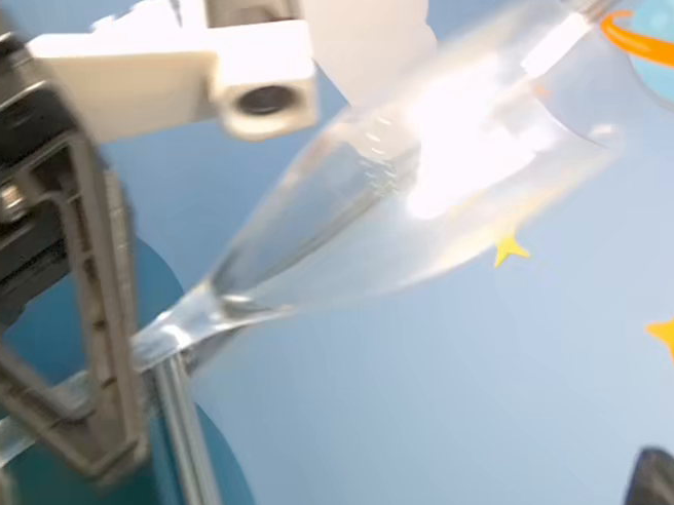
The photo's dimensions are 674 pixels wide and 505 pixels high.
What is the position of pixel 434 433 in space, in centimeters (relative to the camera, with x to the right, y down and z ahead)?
(10.6, 17.8, 83.8)

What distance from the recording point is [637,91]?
0.843 meters

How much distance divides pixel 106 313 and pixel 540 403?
0.673m

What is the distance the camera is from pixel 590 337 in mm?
781

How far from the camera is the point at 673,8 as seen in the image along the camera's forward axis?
85.3 centimetres

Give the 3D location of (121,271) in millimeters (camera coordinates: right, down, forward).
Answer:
(-58, 3, 187)

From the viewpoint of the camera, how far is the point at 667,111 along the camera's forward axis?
816mm

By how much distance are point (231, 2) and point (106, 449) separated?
13.0cm

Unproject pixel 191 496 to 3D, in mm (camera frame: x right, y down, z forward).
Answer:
(-181, 267, 918)

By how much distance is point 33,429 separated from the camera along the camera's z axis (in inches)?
7.29

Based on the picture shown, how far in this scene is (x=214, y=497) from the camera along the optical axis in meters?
0.919

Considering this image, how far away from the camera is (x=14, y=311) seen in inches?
7.83

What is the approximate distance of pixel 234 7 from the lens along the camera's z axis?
22.0 centimetres

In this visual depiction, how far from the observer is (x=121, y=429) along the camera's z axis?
187 millimetres
